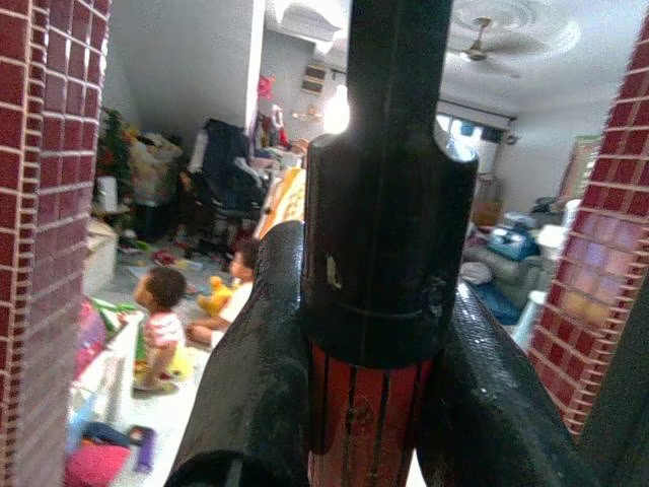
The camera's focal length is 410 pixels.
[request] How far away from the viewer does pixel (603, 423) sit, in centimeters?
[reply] About 69 centimeters.
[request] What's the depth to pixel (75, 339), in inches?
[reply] About 29 inches.
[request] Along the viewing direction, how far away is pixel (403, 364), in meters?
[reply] About 0.06 meters.
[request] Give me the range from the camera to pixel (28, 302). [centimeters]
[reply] About 54 centimeters.
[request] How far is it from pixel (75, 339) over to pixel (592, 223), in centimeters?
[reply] About 96 centimeters.
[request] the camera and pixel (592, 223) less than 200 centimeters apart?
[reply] Yes.
